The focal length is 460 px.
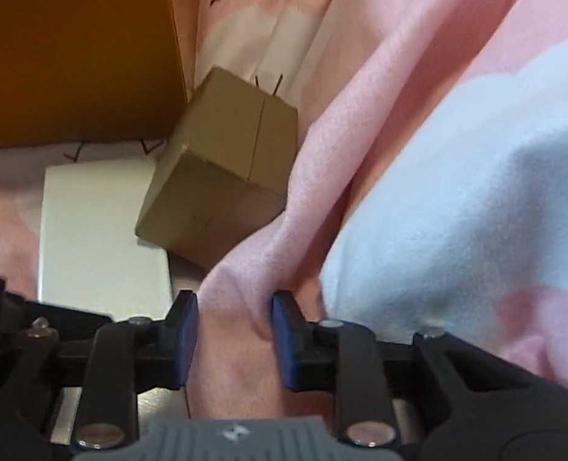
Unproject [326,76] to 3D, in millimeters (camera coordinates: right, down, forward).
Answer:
(20, -67, 195)

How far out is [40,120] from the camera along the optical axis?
0.210 m

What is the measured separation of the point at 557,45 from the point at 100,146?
0.710 feet

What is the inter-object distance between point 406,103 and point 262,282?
7.9 cm

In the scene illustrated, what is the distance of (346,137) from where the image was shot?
15.1cm

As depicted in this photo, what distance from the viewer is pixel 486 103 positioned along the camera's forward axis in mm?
120

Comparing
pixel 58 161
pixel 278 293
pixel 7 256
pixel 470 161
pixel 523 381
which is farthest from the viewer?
pixel 58 161

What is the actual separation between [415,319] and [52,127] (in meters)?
0.198

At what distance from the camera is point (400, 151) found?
0.488 feet

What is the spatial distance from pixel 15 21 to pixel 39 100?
50mm

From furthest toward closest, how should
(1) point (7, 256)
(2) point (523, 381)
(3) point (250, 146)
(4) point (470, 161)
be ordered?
(1) point (7, 256) → (3) point (250, 146) → (4) point (470, 161) → (2) point (523, 381)

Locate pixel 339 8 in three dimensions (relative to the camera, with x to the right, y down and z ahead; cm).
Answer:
(2.9, -10.7, 20.6)

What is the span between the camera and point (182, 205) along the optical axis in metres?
0.171

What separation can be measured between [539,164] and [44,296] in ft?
0.591

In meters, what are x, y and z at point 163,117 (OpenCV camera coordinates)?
(-0.060, -0.056, 0.221)

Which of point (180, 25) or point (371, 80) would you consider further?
point (180, 25)

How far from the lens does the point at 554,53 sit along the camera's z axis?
0.358 feet

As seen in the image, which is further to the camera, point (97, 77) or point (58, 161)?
point (58, 161)

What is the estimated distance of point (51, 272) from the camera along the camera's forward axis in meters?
0.179

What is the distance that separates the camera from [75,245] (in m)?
0.187

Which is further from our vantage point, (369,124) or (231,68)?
(231,68)

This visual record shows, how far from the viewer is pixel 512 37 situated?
13.1cm
